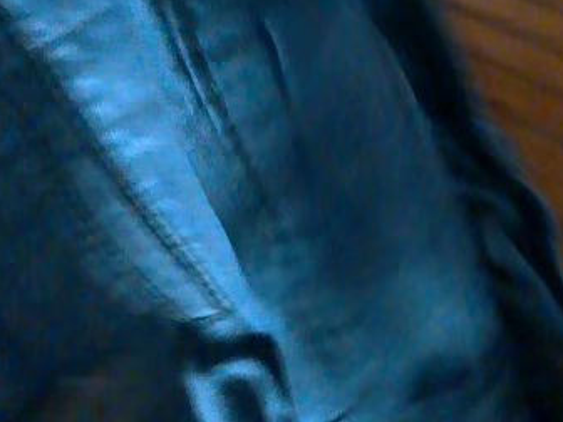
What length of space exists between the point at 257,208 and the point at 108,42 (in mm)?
54

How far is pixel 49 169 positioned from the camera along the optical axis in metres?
0.15

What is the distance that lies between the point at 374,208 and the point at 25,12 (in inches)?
3.85

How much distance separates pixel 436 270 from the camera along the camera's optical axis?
0.11 metres

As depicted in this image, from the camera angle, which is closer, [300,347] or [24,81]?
[300,347]

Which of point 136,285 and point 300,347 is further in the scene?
point 136,285

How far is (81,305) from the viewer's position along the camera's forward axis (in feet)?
0.54

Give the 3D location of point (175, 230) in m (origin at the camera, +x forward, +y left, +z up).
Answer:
(0.145, 0.027, -0.005)

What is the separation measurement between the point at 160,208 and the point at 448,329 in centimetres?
7.8

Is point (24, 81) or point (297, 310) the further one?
point (24, 81)

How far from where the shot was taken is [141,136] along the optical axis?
0.14m

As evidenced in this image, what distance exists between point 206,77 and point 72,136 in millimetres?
48

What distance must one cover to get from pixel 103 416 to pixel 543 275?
0.09m

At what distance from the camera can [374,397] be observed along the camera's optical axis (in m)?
0.11

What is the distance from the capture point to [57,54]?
13.8 centimetres

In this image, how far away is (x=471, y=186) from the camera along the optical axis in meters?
0.11

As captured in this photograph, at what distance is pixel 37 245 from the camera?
0.528 feet

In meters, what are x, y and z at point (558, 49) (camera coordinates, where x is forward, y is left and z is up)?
(0.094, -0.051, 0.030)

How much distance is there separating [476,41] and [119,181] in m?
0.10

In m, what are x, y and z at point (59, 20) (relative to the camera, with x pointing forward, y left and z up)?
(0.135, 0.053, 0.046)

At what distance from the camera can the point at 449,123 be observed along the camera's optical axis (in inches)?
4.25
